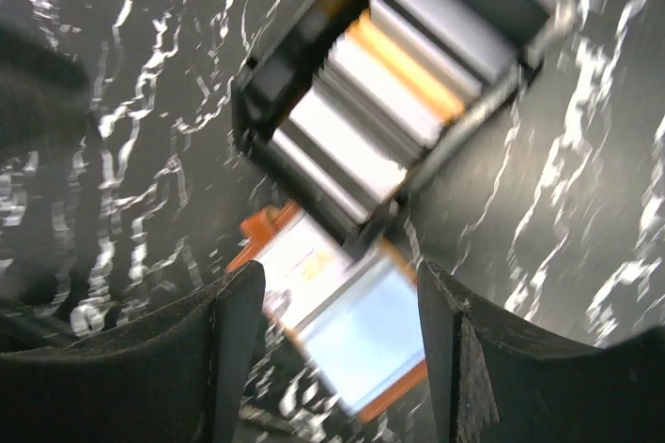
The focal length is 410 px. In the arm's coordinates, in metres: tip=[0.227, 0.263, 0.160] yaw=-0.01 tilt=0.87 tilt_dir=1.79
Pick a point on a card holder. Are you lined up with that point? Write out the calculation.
Card holder: pixel (459, 55)
Going straight down, the gripper lands at: (398, 238)
Error right in the image: about 0.042 m
Error up in the image: about 0.111 m
Image right, in the arm's axes = (cos(yaw), sin(yaw)) = (cos(-0.01), sin(-0.01)) = (1.000, -0.010)
Image up, in the arm's axes = (-sin(yaw), cos(yaw)) = (0.010, 1.000)
Move = error right * image right + error up * image up = 0.042 * (1.000, -0.010) + 0.111 * (0.010, 1.000) = (0.043, 0.111) m
Goal = tip + move = (0.227, 0.263) + (0.043, 0.111) = (0.270, 0.374) m
Length of the move = sqrt(0.043^2 + 0.111^2) = 0.119 m
Lined up (within 0.02 m)? 0.119 >= 0.02, so no
